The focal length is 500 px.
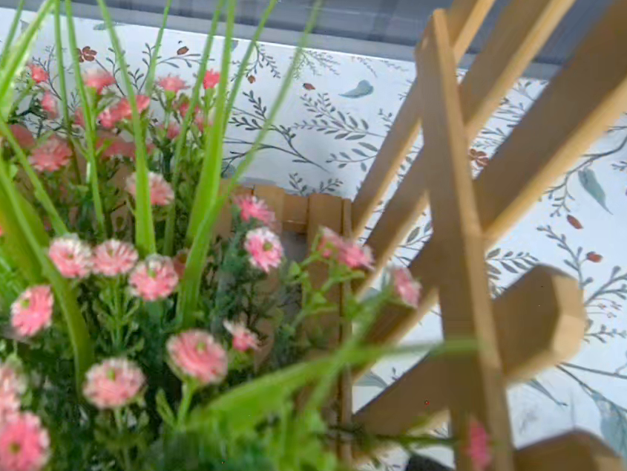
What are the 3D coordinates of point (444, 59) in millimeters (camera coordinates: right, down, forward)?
(47, -64, 212)

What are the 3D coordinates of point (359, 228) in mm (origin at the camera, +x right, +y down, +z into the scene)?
(23, -4, 313)

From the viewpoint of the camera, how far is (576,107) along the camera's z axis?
0.448 feet

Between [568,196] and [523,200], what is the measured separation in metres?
0.27

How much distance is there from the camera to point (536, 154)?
0.488ft

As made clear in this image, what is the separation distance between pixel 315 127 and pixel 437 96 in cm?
18.5

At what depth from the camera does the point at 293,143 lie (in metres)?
0.37

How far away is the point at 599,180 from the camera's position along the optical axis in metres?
0.41

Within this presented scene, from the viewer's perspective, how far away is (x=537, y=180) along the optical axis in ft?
0.48

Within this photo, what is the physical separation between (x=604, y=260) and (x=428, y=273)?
23.3 centimetres

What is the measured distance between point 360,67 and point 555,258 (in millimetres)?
186

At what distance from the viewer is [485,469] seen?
13.6cm

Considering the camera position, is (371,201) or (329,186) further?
(329,186)

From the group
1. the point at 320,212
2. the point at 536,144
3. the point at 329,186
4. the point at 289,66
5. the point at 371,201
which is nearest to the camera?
the point at 536,144

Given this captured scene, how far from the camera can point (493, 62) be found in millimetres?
180

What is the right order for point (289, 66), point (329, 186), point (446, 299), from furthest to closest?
point (289, 66) > point (329, 186) > point (446, 299)

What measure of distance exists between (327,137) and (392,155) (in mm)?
111

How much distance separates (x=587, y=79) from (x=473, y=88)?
0.06m

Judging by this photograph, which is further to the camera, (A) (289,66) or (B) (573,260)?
(A) (289,66)

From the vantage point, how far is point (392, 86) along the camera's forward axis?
42.3cm

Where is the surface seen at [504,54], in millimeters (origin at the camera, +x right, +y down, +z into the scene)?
(55, -52, 173)

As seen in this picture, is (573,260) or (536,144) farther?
(573,260)

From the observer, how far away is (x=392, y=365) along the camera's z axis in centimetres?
30.4
